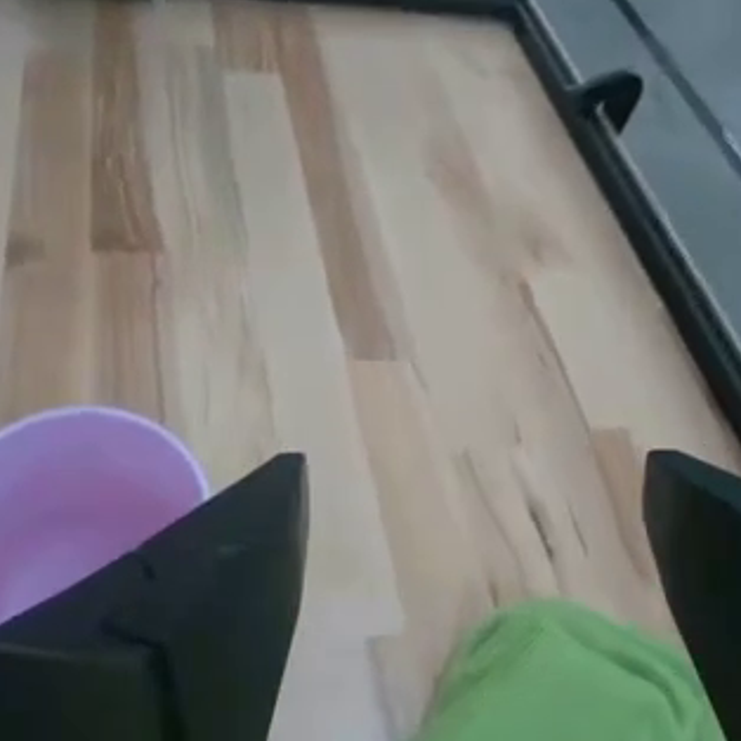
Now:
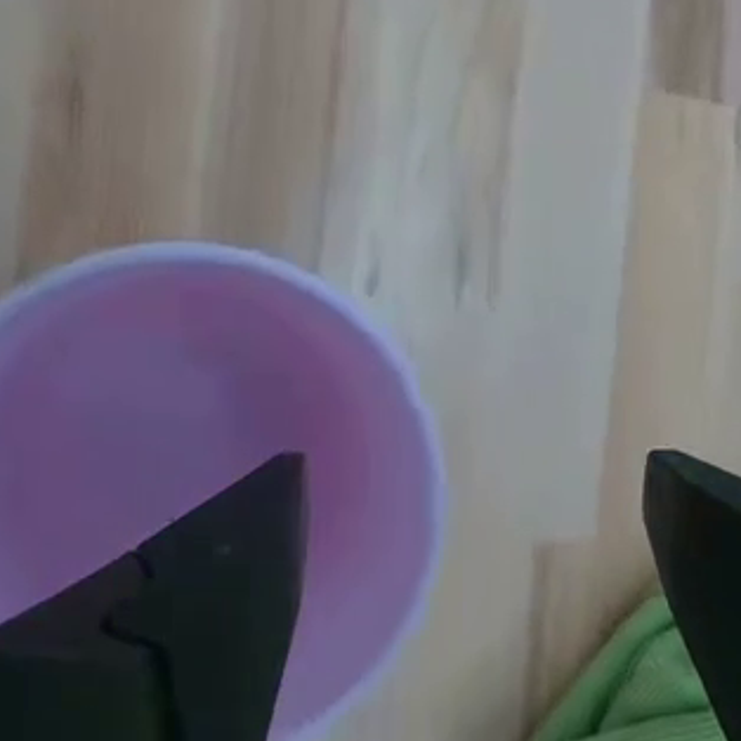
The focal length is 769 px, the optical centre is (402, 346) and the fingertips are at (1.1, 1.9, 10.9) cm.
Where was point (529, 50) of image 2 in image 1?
[271, 360]
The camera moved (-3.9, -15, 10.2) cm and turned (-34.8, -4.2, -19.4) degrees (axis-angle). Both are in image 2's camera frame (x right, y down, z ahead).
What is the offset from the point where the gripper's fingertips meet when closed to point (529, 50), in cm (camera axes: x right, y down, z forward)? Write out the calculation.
In image 1: (271, 360)
Lens distortion: small
With the camera's turn undone = (271, 360) rotated by (34.8, 4.2, 19.4) degrees = (402, -204)
Disparity in y = -204 - 50 = -254 px
Pixels from centre = -204 - 346 = -550 px
Depth = (focal length * move down - pixels from centre * move ahead) / disparity = (769 * (-15) - (-550) * 10.2) / (-254) = (-11535 - (-5610)) / (-254) = -5925 / (-254) = 23.3 cm
Right of the camera = (x - centre x) * depth / focal length = (529 - 402) * 23.3 / 769 = 3.8 cm
Down from the camera = (y - centre y) * depth / focal length = (50 - 346) * 23.3 / 769 = -9.0 cm
Offset = (right, down, depth) - fingertips = (3.8, -9.0, 23.3) - (1.1, 1.9, 10.9) = (2.7, -10.9, 12.4) cm
Between the fingers? no
